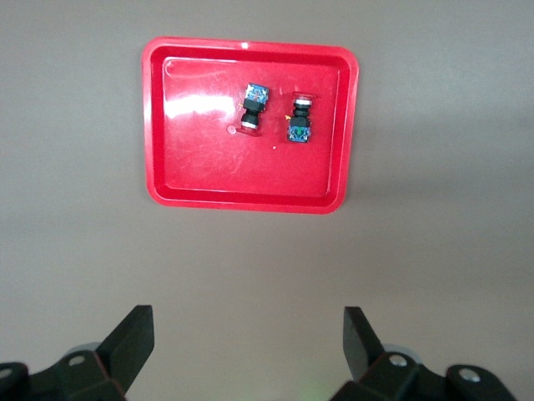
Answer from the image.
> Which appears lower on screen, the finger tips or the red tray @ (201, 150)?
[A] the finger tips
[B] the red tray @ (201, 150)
[A]
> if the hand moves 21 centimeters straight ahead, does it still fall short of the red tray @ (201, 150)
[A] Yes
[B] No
[A]
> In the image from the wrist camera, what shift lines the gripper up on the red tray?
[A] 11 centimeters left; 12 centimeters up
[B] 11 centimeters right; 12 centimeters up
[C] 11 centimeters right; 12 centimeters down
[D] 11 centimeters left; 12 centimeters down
[A]
